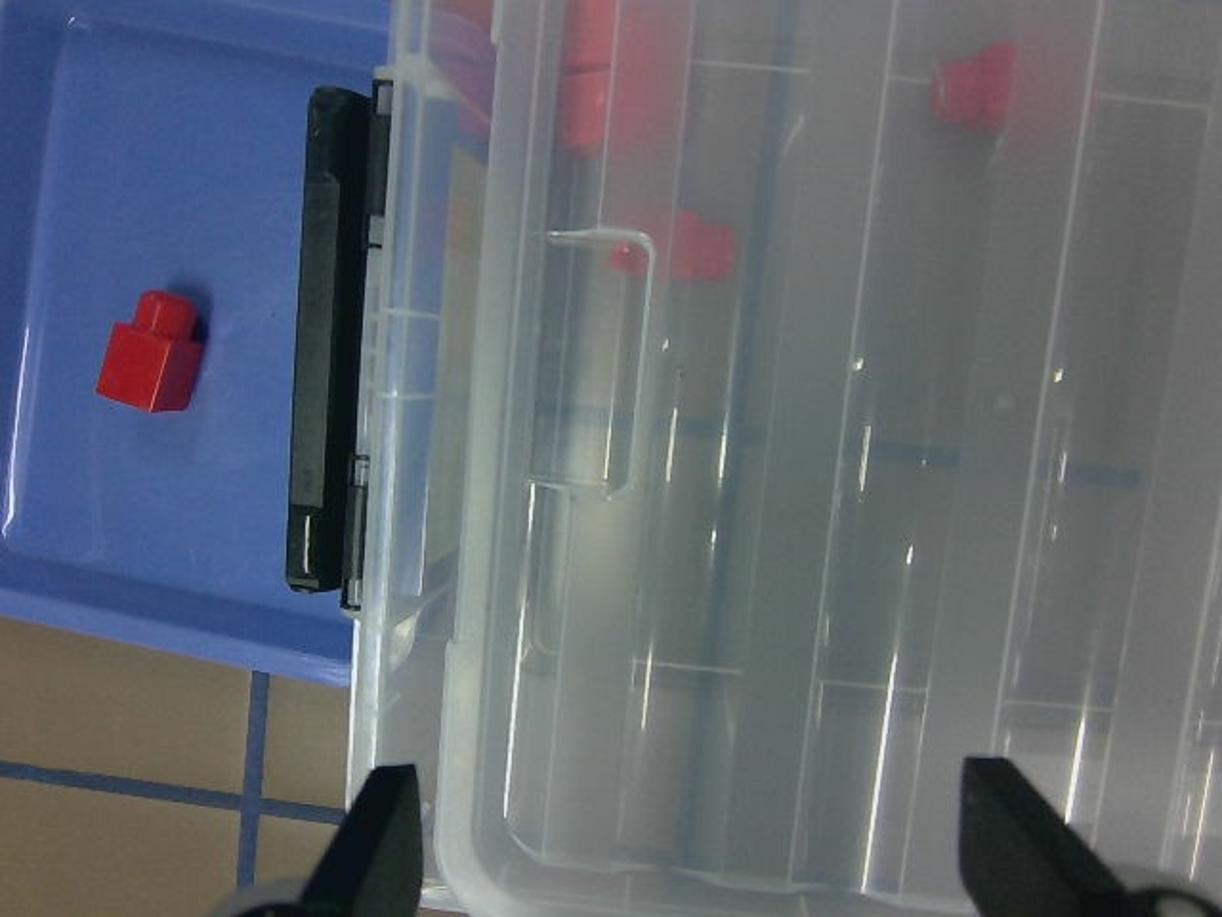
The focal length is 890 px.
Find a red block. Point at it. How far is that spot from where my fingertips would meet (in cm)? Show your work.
Where the fingertips would meet: pixel (684, 779), depth: about 16.0 cm
Red block: pixel (149, 367), depth: about 43.5 cm
Ahead = object depth - fingertip depth = 43.5 - 16.0 = 27.5 cm
Right of the fingertips: about -24.2 cm
Down from the fingertips: about -10.4 cm
Straight-line distance = sqrt(ahead^2 + right^2 + down^2) = sqrt(27.5^2 + (-24.2)^2 + (-10.4)^2) = 38.1 cm
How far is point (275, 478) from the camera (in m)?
0.468
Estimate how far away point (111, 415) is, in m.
0.470
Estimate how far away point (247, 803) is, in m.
0.494
